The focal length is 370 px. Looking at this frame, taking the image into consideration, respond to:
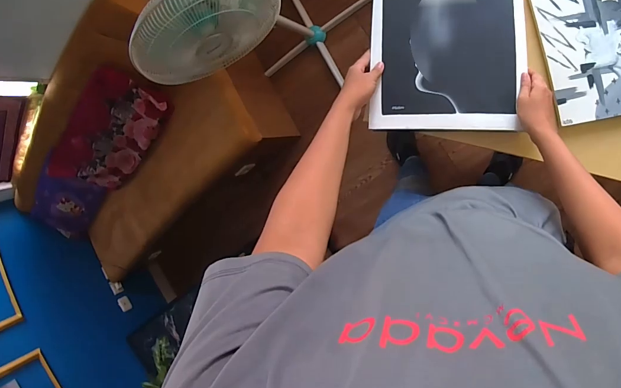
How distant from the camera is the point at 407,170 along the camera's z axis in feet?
4.410

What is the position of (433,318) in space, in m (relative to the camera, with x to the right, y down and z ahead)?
(0.090, 0.099, 0.260)

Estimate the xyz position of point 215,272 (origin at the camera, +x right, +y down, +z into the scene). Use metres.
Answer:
(-0.104, 0.082, 0.375)

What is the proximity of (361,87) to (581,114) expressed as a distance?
422 mm

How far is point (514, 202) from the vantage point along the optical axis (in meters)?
0.492

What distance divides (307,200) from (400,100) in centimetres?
30.4

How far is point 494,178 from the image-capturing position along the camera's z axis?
123.7 centimetres

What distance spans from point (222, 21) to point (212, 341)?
834 mm

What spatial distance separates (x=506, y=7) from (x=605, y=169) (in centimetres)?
38.1

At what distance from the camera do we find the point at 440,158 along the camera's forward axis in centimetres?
130.6

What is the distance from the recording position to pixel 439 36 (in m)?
0.601

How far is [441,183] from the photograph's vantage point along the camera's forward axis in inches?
50.46

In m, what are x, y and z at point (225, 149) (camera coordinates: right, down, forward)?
(-0.321, -0.153, 1.318)

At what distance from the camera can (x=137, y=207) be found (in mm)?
1509

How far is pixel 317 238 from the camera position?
441mm

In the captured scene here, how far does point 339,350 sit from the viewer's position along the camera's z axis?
9.25 inches

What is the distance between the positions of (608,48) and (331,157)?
56.8 centimetres
